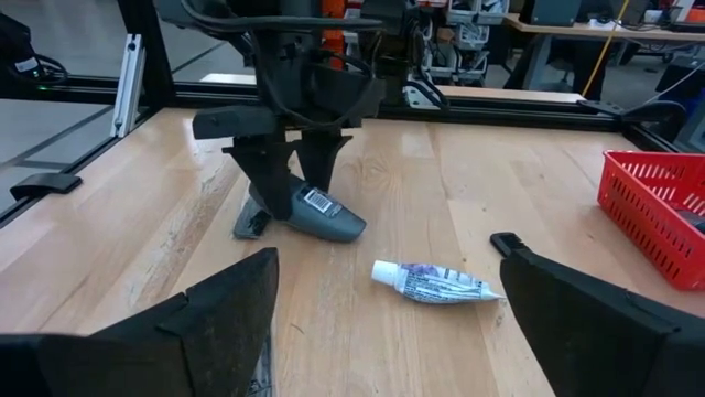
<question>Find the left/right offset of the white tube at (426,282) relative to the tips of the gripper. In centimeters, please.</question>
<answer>right 4.2 centimeters</answer>
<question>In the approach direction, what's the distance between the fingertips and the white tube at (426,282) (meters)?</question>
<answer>approx. 0.135 meters</answer>
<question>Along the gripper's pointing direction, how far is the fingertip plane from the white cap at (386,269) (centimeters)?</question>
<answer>approx. 14.5 centimeters</answer>
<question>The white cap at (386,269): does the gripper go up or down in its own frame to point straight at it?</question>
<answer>down</answer>
